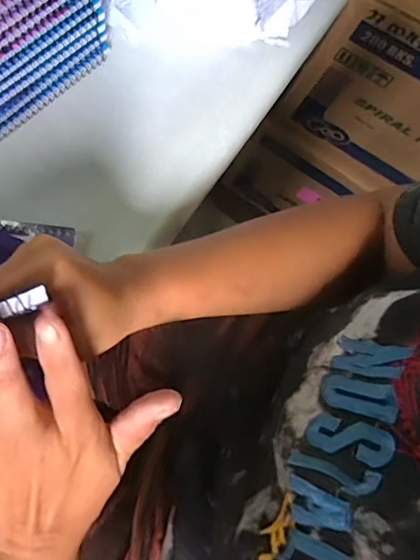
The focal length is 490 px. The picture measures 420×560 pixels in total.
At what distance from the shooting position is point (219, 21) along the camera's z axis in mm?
395

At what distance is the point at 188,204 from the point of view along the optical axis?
0.396 metres

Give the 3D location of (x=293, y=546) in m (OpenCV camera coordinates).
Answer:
(0.033, 0.114, 0.264)

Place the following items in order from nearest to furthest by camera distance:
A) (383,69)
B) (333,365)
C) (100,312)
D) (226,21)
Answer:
(100,312) → (333,365) → (226,21) → (383,69)

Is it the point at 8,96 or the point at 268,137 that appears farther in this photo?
the point at 268,137

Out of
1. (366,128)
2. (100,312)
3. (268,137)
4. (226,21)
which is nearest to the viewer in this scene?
(100,312)

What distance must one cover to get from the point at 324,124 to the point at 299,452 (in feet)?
1.917

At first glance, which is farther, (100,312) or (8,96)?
(8,96)

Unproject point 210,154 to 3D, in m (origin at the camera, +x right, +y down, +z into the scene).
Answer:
(0.000, -0.107, 0.407)

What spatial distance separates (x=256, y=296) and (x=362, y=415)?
9.4 centimetres

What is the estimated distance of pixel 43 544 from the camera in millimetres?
272

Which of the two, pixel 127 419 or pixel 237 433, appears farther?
pixel 237 433

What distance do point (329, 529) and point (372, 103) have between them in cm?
56.0

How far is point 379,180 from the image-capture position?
0.791 metres

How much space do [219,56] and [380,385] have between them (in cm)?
29.6

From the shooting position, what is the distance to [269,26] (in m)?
0.392

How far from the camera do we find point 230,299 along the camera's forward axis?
32.8 cm

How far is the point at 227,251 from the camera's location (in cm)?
33.3

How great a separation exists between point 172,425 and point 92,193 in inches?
8.07

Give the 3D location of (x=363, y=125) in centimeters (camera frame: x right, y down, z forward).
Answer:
(21.4, -22.4, 70.9)

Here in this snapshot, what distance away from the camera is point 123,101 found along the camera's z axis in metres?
0.407

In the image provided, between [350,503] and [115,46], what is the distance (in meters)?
0.367

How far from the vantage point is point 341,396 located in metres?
0.284
